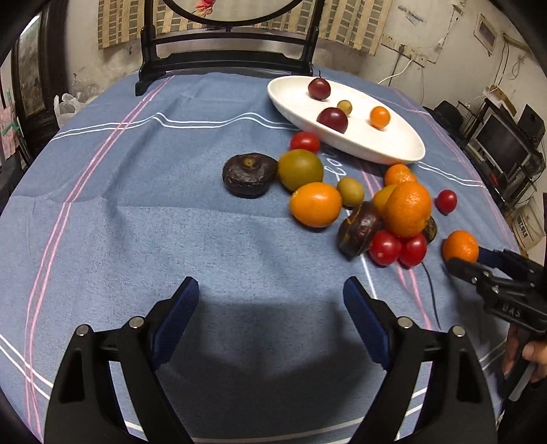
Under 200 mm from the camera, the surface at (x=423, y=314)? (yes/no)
Yes
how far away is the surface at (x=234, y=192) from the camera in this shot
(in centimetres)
Roughly 17 cm
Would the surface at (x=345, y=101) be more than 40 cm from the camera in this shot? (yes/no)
No
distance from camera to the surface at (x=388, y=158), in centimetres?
Roughly 20 cm
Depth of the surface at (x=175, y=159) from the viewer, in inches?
Roughly 7 in
